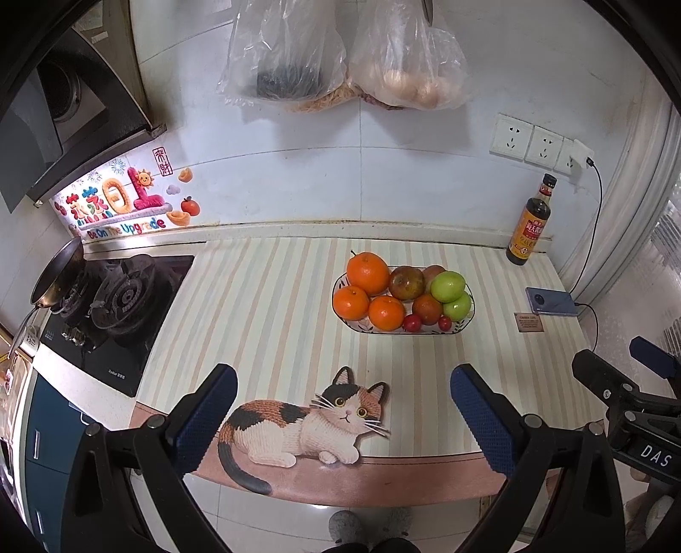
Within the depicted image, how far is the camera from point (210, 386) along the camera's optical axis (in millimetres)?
89

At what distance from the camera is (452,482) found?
0.30m

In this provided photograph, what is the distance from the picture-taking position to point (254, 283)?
0.56 meters

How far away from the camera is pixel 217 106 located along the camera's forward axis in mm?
382

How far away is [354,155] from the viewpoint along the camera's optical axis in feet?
1.56

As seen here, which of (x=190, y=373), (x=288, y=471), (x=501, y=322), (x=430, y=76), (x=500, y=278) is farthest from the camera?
(x=500, y=278)

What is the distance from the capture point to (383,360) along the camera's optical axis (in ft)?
1.44

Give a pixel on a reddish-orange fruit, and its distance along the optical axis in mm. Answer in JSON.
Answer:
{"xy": [427, 309], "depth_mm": 436}

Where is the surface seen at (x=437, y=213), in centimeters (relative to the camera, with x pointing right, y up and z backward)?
(22.3, 17.8, -57.0)

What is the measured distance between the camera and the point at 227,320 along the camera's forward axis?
501mm

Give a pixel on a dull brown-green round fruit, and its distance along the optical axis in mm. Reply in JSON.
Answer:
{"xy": [407, 282], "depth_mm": 441}

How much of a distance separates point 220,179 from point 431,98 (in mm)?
479

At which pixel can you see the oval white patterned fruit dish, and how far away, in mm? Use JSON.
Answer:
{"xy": [458, 326], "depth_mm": 448}

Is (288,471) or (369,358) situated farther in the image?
(369,358)

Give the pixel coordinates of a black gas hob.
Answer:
(115, 306)

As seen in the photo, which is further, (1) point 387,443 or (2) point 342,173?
(2) point 342,173

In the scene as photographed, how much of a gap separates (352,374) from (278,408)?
0.446 ft

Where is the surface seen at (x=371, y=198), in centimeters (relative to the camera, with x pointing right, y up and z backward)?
(6.3, 20.2, -55.7)

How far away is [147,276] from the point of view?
20.89 inches

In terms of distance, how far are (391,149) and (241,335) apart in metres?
0.47

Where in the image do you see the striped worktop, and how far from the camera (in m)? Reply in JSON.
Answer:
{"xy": [273, 323], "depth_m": 0.494}

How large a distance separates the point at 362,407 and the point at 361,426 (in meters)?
0.03
